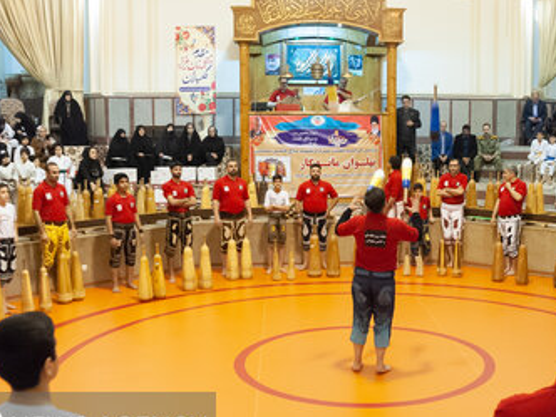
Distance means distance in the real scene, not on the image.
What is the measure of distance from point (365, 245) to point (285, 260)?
20.8ft

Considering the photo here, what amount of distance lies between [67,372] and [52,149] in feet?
30.2

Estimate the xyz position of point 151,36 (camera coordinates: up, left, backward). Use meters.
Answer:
(4.03, 2.93, -19.71)

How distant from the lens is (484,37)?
20.2 meters

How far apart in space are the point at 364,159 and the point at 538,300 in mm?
5355

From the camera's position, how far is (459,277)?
517 inches

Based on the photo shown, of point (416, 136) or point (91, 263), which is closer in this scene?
point (91, 263)

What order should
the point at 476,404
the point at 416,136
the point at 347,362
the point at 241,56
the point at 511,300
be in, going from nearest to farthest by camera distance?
the point at 476,404 < the point at 347,362 < the point at 511,300 < the point at 241,56 < the point at 416,136

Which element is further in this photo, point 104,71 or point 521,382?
point 104,71

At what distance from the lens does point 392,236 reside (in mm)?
7763

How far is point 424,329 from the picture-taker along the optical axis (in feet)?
32.2

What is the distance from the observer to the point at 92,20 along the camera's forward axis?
19461 mm

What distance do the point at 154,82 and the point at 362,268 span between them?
12900mm

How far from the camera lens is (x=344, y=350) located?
8911 millimetres

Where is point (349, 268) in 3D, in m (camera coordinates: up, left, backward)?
(-1.03, -1.21, -13.86)

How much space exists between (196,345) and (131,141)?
9.05m

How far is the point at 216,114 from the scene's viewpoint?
66.2 feet

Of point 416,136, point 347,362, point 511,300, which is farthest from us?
point 416,136

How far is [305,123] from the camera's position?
15630mm

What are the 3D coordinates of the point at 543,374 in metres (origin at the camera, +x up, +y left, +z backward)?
(-1.67, -2.67, -7.98)

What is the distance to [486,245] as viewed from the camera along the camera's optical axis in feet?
45.9

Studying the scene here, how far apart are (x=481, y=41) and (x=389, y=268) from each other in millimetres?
13807

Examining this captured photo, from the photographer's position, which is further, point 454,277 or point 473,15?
point 473,15
